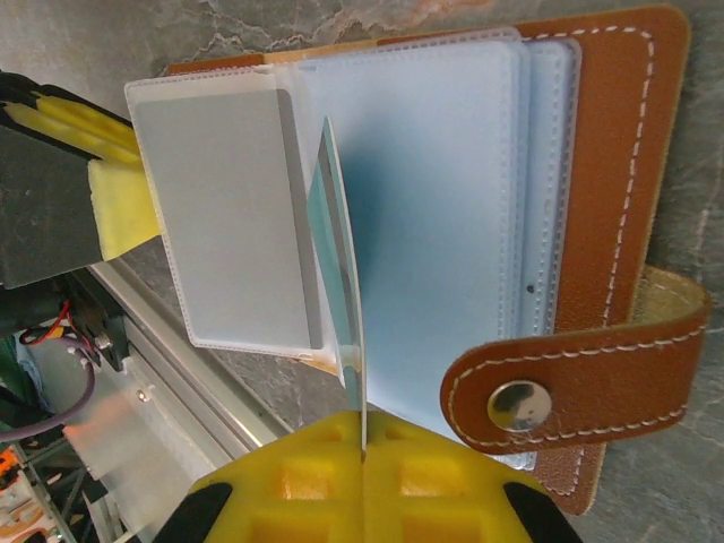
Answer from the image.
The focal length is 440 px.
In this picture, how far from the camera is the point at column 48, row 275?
15 cm.

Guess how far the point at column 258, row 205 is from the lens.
13 cm.

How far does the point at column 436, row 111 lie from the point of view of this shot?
9 cm.

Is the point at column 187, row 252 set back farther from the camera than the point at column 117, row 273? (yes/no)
No.

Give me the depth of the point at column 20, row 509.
245 cm.

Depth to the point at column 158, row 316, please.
27 cm.

